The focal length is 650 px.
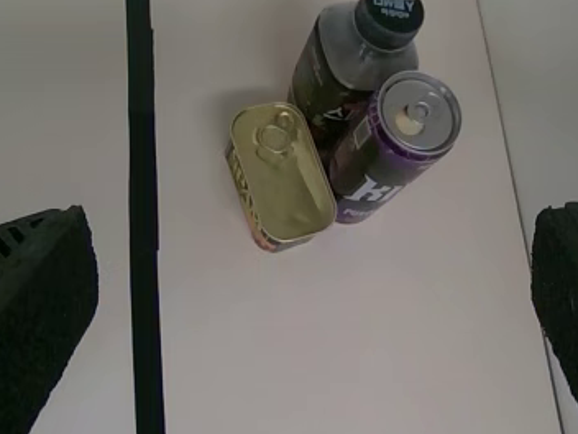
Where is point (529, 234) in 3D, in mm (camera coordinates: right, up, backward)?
(207, -15, -538)

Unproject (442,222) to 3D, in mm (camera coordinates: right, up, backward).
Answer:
(128, -5, -528)

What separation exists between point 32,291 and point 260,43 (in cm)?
47.0

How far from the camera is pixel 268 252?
488 mm

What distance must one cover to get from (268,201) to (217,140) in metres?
0.082

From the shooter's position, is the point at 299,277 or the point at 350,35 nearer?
the point at 350,35

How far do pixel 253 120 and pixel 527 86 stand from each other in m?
0.247

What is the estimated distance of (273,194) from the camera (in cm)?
45.2

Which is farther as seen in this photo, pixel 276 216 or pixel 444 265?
pixel 444 265

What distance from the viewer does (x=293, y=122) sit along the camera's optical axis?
1.533 ft

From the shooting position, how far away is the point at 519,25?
0.542m

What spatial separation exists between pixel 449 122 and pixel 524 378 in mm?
244

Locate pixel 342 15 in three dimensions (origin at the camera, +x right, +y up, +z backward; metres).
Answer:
(0.034, 0.128, -0.402)

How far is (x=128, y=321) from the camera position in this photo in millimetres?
453

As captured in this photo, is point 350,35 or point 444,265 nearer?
point 350,35

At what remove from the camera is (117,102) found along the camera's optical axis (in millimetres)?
494

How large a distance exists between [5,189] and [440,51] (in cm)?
37.6

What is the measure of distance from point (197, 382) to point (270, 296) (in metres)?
0.077

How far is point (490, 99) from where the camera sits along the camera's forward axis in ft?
1.887

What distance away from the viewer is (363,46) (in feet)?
1.290

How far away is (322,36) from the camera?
410mm
